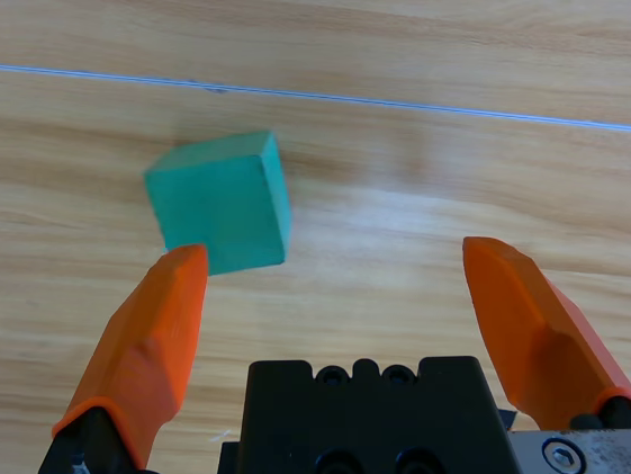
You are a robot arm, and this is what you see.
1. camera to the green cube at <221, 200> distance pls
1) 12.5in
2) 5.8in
2
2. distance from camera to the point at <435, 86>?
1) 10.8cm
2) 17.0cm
2
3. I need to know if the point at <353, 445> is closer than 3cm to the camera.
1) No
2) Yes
1
